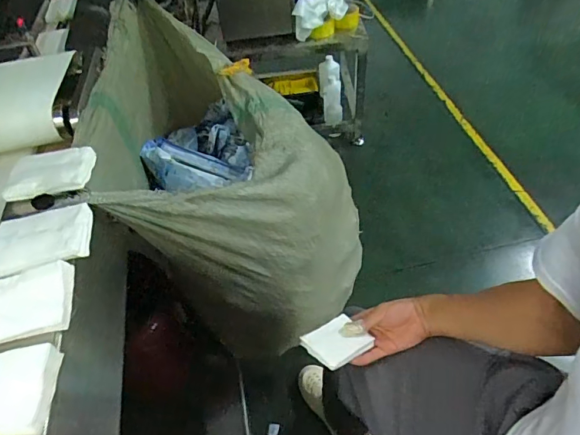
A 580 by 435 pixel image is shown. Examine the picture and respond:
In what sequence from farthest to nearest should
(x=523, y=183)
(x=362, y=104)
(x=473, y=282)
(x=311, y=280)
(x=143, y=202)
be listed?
1. (x=362, y=104)
2. (x=523, y=183)
3. (x=473, y=282)
4. (x=311, y=280)
5. (x=143, y=202)

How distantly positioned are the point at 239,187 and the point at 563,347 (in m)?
0.484

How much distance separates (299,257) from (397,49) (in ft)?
4.867

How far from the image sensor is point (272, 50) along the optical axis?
158.0 cm

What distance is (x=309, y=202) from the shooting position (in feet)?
2.715

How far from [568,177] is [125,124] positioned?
1.557 meters

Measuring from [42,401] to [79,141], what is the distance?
0.388 metres

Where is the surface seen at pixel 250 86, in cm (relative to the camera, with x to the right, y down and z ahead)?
(-8.7, -29.4, 97.4)

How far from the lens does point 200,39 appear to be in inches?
37.55

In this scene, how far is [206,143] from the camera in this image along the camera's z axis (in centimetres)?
103.6

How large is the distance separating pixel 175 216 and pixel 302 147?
36.4 cm

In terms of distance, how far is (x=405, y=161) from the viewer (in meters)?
1.862

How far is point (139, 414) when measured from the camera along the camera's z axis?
3.601 ft

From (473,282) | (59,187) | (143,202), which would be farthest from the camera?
(473,282)

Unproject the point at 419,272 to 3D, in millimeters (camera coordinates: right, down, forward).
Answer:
(442, 188, 1491)

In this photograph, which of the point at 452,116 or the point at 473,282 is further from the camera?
the point at 452,116

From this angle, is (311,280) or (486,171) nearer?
(311,280)

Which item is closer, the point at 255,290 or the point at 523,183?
the point at 255,290

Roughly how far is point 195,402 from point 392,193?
1033 mm

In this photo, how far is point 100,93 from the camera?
686 mm

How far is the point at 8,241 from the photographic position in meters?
0.473

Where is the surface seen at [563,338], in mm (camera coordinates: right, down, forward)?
(314, 139, 501)

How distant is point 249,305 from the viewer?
920 mm
